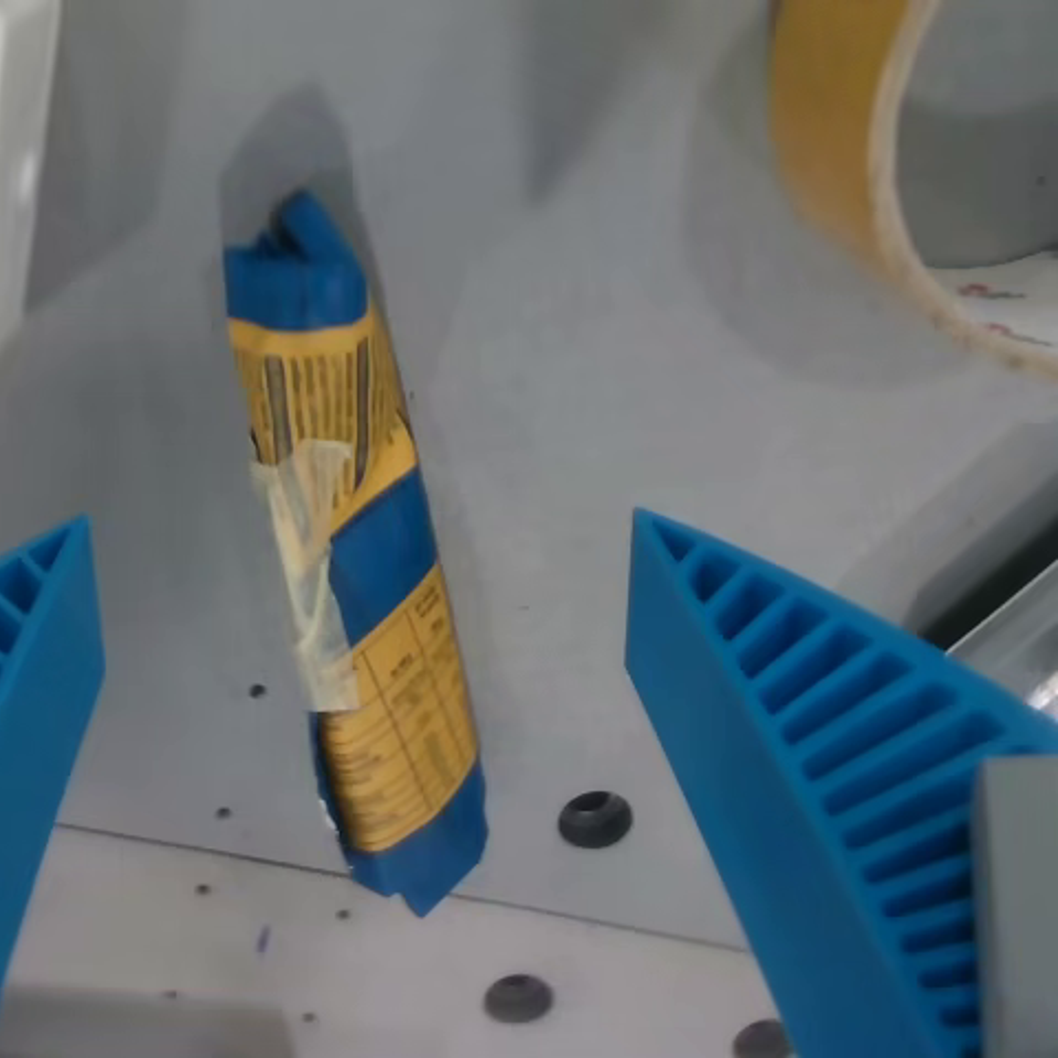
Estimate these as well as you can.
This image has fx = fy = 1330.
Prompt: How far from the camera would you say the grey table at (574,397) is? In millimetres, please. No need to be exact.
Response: around 274 mm

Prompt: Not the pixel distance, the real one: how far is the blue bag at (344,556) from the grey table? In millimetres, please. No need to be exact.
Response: around 60 mm

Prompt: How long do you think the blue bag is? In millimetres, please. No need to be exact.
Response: around 154 mm

